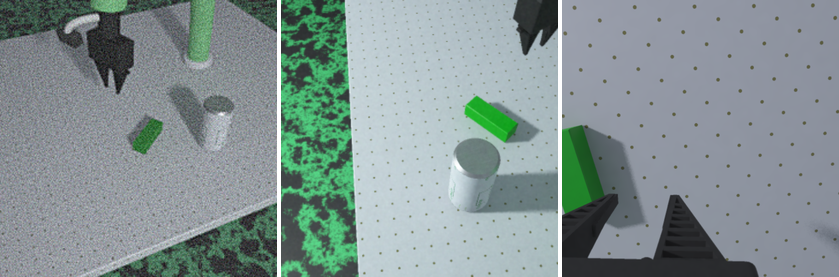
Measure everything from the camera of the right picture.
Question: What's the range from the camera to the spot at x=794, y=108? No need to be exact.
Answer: 0.26 m

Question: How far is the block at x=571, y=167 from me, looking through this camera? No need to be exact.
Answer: 0.23 m

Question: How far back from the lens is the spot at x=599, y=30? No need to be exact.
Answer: 0.24 m

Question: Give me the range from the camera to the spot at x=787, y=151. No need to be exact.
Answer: 0.27 m

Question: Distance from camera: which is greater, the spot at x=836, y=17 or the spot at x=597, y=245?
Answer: The spot at x=597, y=245

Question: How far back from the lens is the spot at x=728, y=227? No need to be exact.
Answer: 0.28 m

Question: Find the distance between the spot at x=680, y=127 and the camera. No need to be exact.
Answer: 0.26 m

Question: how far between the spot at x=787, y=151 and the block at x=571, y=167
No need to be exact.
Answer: 0.22 m

